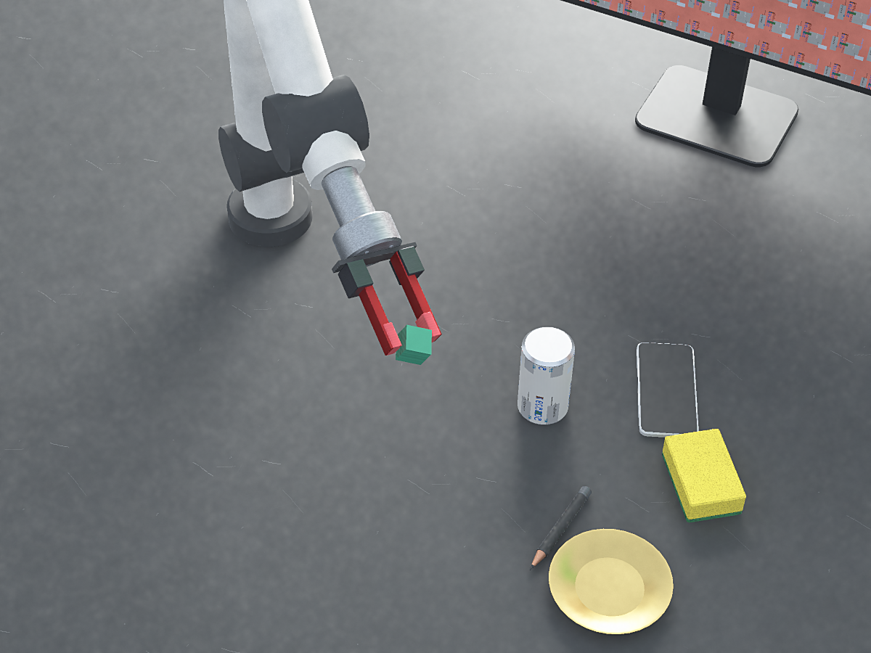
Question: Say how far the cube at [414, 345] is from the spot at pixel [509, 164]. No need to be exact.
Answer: A string stretched from the cube at [414, 345] to the spot at pixel [509, 164] would measure 0.7 m.

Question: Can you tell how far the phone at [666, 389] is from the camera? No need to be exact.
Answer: The phone at [666, 389] appears at a camera distance of 2.0 m.

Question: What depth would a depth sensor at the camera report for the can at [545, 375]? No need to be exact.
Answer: From the viewpoint of this photo, the can at [545, 375] is 1.9 m away.

